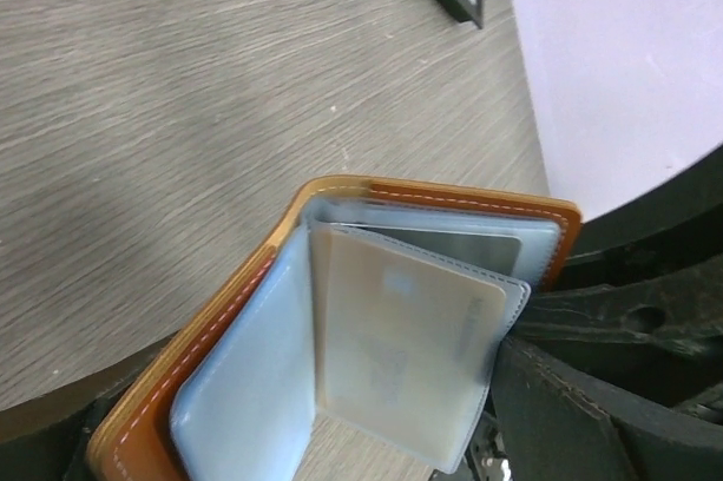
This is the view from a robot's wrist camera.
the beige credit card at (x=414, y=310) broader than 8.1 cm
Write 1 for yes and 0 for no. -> 0
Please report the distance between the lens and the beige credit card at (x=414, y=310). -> Approx. 13.4 cm.
